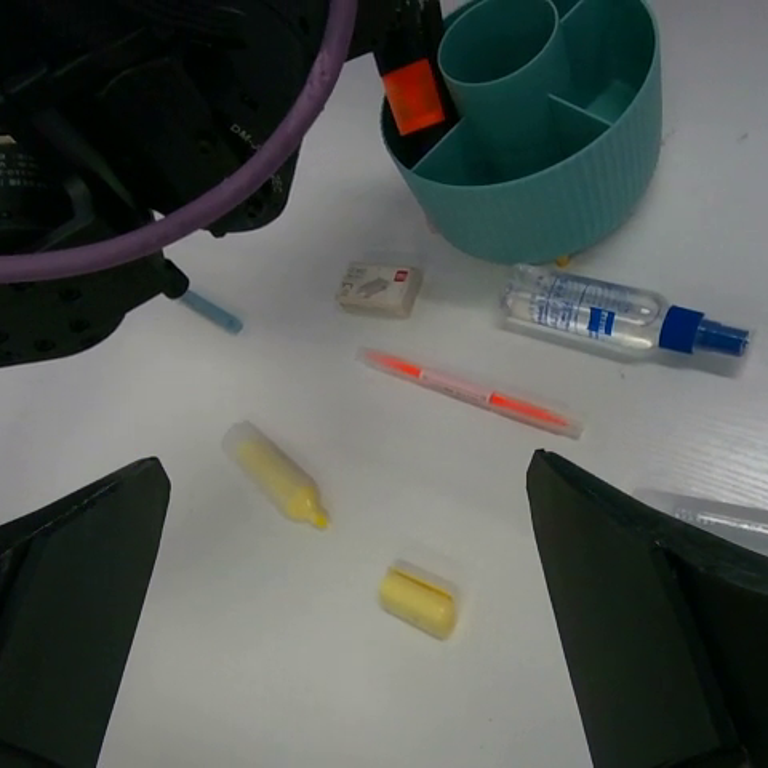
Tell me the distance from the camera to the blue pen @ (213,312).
0.492 metres
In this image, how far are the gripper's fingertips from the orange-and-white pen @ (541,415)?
0.225 metres
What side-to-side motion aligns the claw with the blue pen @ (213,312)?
Left by 0.113 metres
